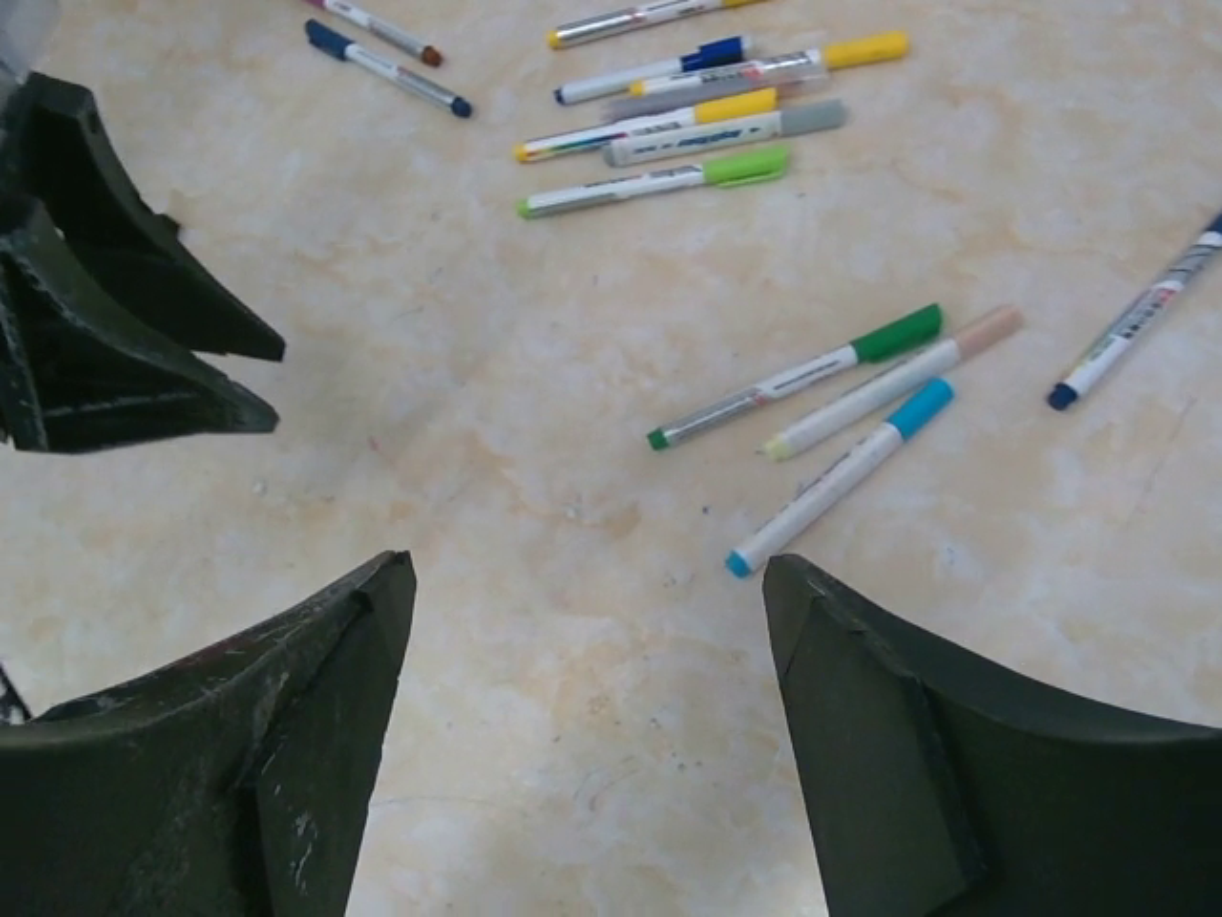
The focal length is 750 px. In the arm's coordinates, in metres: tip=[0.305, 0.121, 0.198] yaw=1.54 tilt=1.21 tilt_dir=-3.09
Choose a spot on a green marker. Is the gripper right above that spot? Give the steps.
Green marker: pixel (913, 329)
Spot straight below the gripper: (684, 649)
Gap right in the image ~ 0.108 m
Gap up in the image ~ 0.134 m
Image right, in the arm's axes = (cos(yaw), sin(yaw)) = (cos(1.54), sin(1.54)) = (0.031, 1.000)
Image up, in the arm's axes = (-sin(yaw), cos(yaw)) = (-1.000, 0.031)
Move = gap right * image right + gap up * image up = 0.108 * (0.031, 1.000) + 0.134 * (-1.000, 0.031) = (-0.131, 0.112) m
Goal = tip + move = (0.305, 0.121) + (-0.131, 0.112) = (0.174, 0.233) m
Distance to move = sqrt((-0.131)**2 + 0.112**2) = 0.172 m
Lined up (within 0.02 m)? 0.172 >= 0.02, so no
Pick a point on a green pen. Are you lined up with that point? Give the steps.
Green pen: pixel (753, 167)
Spot straight below the gripper: (684, 649)
Gap right in the image ~ 0.044 m
Gap up in the image ~ 0.231 m
Image right, in the arm's axes = (cos(yaw), sin(yaw)) = (cos(1.54), sin(1.54)) = (0.031, 1.000)
Image up, in the arm's axes = (-sin(yaw), cos(yaw)) = (-1.000, 0.031)
Move = gap right * image right + gap up * image up = 0.044 * (0.031, 1.000) + 0.231 * (-1.000, 0.031) = (-0.230, 0.051) m
Goal = tip + move = (0.305, 0.121) + (-0.230, 0.051) = (0.075, 0.172) m
Distance to move = sqrt((-0.230)**2 + 0.051**2) = 0.236 m
Lined up (within 0.02 m)? 0.236 >= 0.02, so no
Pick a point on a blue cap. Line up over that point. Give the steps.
Blue cap: pixel (936, 396)
Spot straight below the gripper: (684, 649)
Gap right in the image ~ 0.113 m
Gap up in the image ~ 0.102 m
Image right, in the arm's axes = (cos(yaw), sin(yaw)) = (cos(1.54), sin(1.54)) = (0.031, 1.000)
Image up, in the arm's axes = (-sin(yaw), cos(yaw)) = (-1.000, 0.031)
Move = gap right * image right + gap up * image up = 0.113 * (0.031, 1.000) + 0.102 * (-1.000, 0.031) = (-0.098, 0.116) m
Goal = tip + move = (0.305, 0.121) + (-0.098, 0.116) = (0.207, 0.237) m
Distance to move = sqrt((-0.098)**2 + 0.116**2) = 0.152 m
Lined up to begin with (within 0.02 m)? 0.152 >= 0.02, so no
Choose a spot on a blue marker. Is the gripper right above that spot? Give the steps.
Blue marker: pixel (816, 497)
Spot straight below the gripper: (684, 649)
Gap right in the image ~ 0.059 m
Gap up in the image ~ 0.061 m
Image right, in the arm's axes = (cos(yaw), sin(yaw)) = (cos(1.54), sin(1.54)) = (0.031, 1.000)
Image up, in the arm's axes = (-sin(yaw), cos(yaw)) = (-1.000, 0.031)
Move = gap right * image right + gap up * image up = 0.059 * (0.031, 1.000) + 0.061 * (-1.000, 0.031) = (-0.059, 0.061) m
Goal = tip + move = (0.305, 0.121) + (-0.059, 0.061) = (0.246, 0.182) m
Distance to move = sqrt((-0.059)**2 + 0.061**2) = 0.085 m
Lined up (within 0.02 m)? 0.085 >= 0.02, so no
